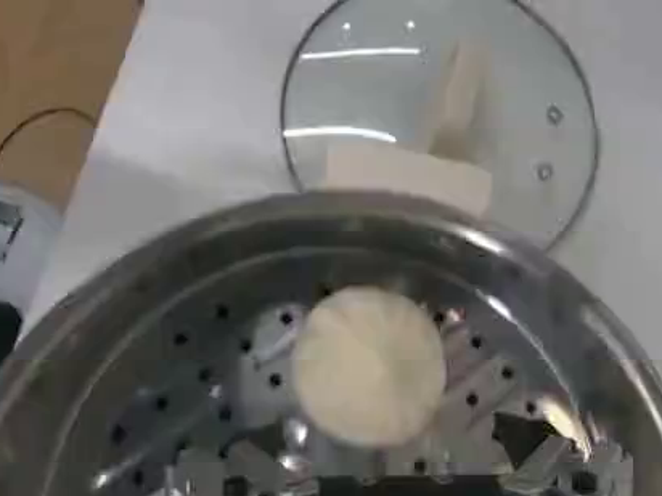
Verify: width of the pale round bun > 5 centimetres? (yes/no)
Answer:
yes
